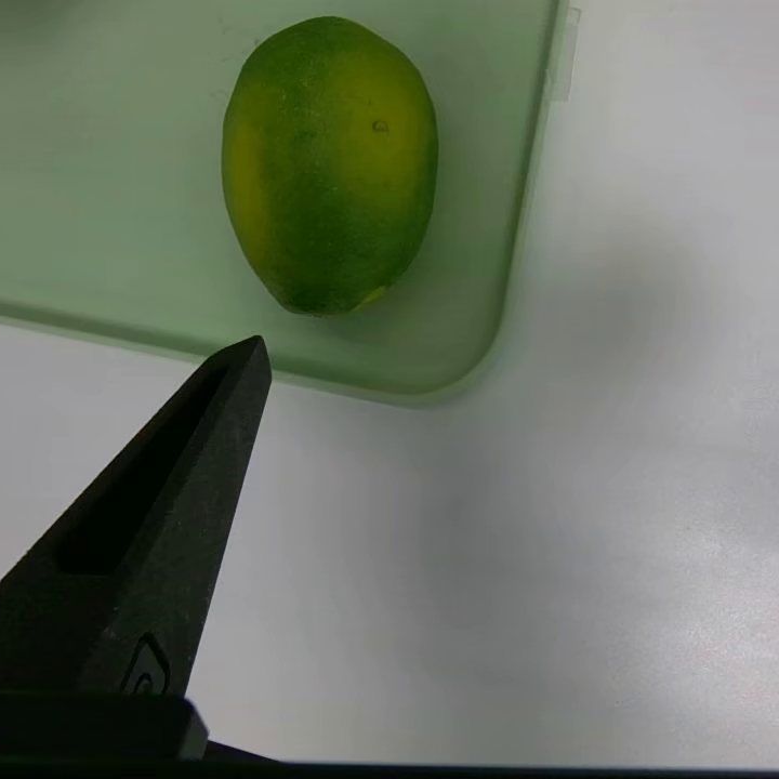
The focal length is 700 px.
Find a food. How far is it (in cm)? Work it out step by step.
Location: (330, 128)
Opposite edges: (222, 166), (436, 166)
Apparent span = 436 − 222 = 214 px
True span ≈ 5.9 cm
Distance = focal length × true span ÷ apparent span = 700 × 5.9 ÷ 214 = 19.3 cm
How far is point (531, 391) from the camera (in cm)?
24.0
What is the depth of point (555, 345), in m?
0.238
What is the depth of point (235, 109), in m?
0.190
